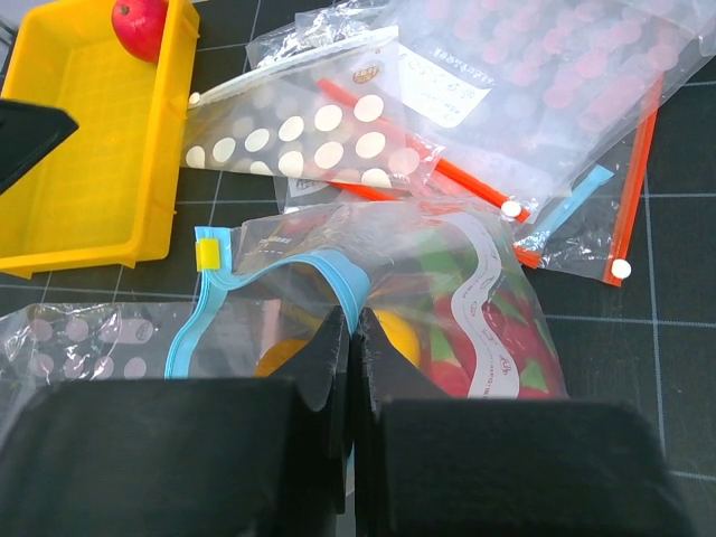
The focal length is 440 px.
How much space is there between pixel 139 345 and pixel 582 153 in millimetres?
467

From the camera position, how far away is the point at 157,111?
0.458 m

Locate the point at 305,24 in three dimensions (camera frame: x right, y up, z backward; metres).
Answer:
(-0.061, 0.278, -0.495)

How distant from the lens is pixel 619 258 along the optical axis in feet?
1.157

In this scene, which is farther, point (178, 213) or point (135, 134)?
point (135, 134)

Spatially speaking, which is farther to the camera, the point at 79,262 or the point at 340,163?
the point at 79,262

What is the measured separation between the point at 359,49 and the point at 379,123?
0.351 feet

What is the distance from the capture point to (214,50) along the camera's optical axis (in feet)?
1.807

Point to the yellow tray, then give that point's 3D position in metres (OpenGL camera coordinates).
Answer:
(78,145), at (-0.363, 0.158, -0.561)

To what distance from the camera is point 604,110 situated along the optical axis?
1.258 ft

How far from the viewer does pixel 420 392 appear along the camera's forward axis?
0.081 m

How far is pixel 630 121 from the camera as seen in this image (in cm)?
37.6

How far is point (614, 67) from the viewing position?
38.9 cm

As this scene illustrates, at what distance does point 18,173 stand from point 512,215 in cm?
33.4

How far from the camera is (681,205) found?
35.6 centimetres

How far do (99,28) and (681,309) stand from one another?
75.9 cm

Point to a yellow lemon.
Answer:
(397, 336)

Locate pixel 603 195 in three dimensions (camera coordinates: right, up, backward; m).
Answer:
(0.207, 0.062, -0.369)

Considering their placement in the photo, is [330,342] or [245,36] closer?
[330,342]

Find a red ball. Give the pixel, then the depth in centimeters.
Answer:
[140, 22], 50.7 centimeters
